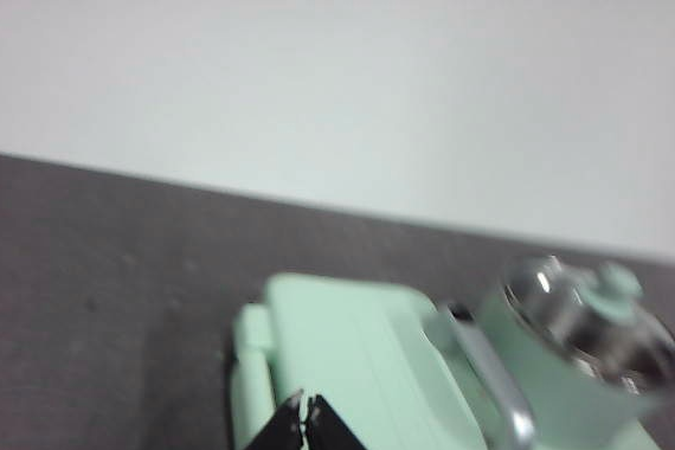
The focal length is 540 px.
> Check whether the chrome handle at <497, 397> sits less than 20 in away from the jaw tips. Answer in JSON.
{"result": true}
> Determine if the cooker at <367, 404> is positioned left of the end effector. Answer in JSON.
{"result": false}
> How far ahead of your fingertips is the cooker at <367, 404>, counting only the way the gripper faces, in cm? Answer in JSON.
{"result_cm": 21.6}
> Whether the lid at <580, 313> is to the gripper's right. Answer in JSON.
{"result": true}
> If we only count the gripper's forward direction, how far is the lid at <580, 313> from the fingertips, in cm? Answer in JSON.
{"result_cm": 30.1}
